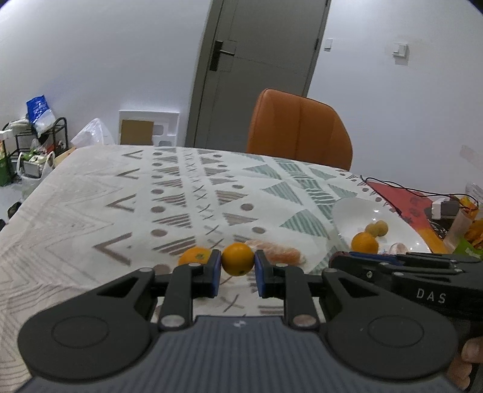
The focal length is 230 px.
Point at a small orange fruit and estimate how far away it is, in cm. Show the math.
Pixel: (237, 257)
Edge pixels: (237, 242), (237, 275)
Size in pixels = 275 − 242 = 33 px
Actual size ≈ 2.1 cm
Distance from the camera = focal length × actual size ÷ size in pixels = 230 × 2.1 ÷ 33 = 14.6 cm
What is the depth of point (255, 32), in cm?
129.5
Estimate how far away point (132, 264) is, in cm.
20.4
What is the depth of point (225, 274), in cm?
22.5
